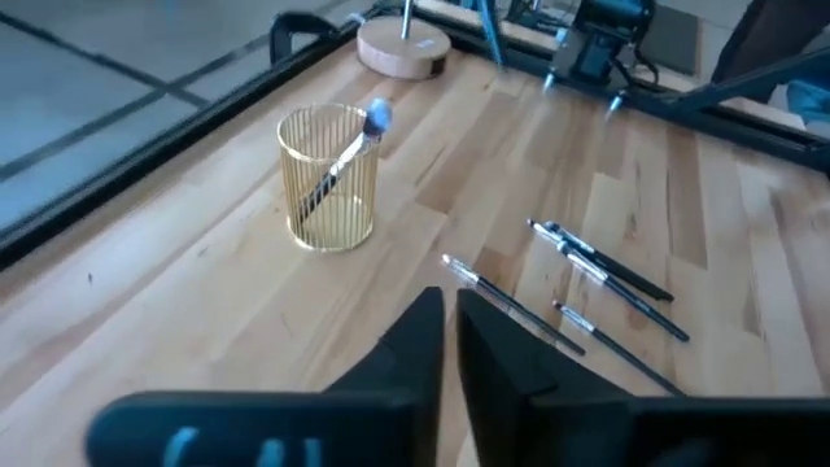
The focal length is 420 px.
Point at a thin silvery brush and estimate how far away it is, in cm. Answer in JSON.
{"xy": [379, 112], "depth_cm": 31.8}
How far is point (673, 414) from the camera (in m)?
0.035
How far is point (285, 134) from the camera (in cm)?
32.7
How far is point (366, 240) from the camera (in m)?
0.390
